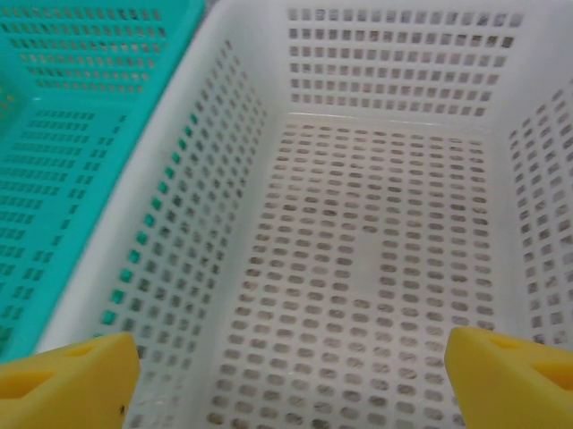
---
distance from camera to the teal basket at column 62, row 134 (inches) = 14
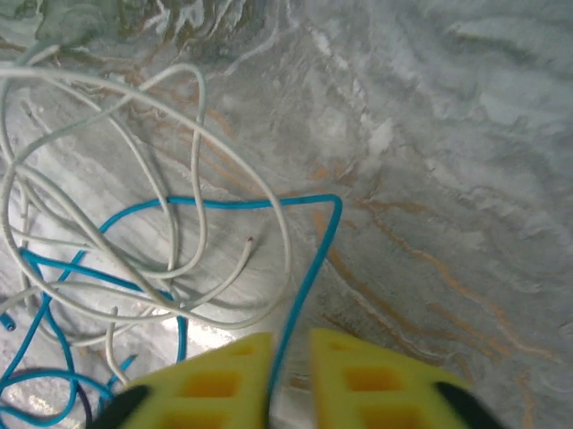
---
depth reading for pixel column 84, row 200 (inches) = 5
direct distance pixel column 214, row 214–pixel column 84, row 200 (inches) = 2
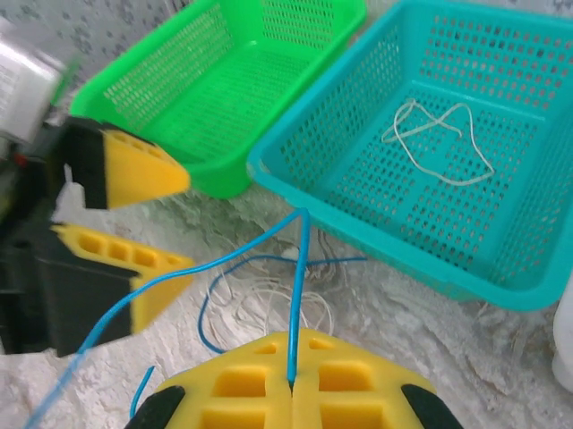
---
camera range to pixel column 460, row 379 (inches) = 12
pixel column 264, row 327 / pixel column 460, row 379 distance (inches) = 7
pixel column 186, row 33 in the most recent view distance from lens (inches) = 21
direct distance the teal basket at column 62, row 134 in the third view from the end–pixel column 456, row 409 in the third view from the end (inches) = 16
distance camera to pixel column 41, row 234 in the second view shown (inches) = 5
